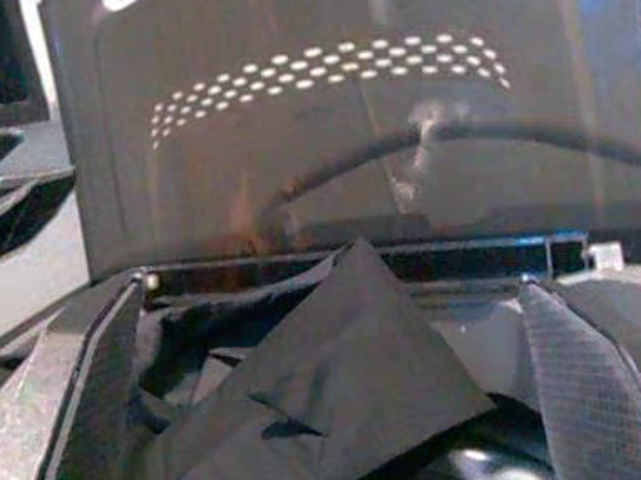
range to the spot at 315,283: 0.40 m
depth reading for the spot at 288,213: 0.51 m
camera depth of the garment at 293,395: 0.28 m
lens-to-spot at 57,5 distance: 0.54 m
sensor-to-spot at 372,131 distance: 0.47 m
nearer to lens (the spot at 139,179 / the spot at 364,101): The spot at 364,101
